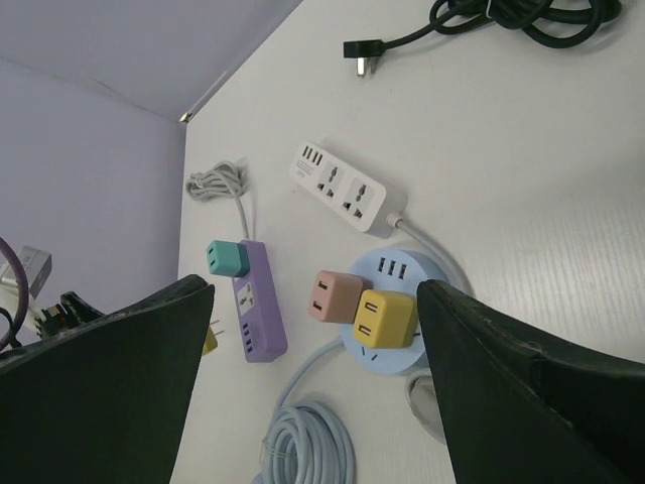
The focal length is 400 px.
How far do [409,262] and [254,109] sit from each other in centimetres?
42.3

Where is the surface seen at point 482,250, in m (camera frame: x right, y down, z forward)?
(0.127, 0.009, 0.309)

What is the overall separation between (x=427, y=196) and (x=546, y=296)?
13.1cm

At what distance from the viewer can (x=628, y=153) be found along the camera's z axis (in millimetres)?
247

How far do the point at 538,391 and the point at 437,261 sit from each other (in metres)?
0.27

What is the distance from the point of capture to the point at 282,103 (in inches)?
22.50

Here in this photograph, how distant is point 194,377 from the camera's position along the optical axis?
0.437 feet

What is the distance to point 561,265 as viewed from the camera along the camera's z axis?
0.869ft

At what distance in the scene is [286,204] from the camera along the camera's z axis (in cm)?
52.1

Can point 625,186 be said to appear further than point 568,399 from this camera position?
Yes

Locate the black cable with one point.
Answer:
(360,50)

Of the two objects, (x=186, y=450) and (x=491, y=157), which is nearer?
(x=491, y=157)

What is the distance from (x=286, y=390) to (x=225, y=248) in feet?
0.61

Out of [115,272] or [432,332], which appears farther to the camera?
[115,272]

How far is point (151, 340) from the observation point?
98 millimetres

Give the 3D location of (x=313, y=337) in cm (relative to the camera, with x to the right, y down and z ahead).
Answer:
(-0.6, 10.9, 43.7)

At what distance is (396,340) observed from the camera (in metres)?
0.29

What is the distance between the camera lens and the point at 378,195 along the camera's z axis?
361mm
